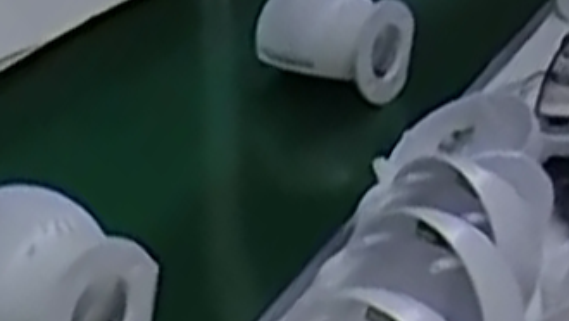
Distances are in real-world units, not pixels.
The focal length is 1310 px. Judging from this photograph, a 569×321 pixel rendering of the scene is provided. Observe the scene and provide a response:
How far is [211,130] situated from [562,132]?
674 mm

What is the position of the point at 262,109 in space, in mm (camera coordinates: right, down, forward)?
(-20, -46, 1200)

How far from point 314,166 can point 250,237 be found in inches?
17.27

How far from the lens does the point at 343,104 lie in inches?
42.70

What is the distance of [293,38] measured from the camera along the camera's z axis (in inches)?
43.23

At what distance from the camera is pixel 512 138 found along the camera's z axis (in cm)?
89.3

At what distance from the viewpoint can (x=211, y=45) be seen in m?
1.58

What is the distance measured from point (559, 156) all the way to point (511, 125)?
0.06m

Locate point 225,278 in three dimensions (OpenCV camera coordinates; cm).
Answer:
(-7.4, 14.7, 162.3)

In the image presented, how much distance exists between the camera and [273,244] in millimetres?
1590

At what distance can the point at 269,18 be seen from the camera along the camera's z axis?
1.11m

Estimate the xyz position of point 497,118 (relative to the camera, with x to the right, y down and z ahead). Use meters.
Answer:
(0.145, -0.029, 0.898)

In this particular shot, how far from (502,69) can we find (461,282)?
0.79 metres

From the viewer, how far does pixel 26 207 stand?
0.73 m

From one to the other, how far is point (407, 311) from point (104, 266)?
0.695ft

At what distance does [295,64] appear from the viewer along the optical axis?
3.611ft

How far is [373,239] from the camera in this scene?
26.21 inches
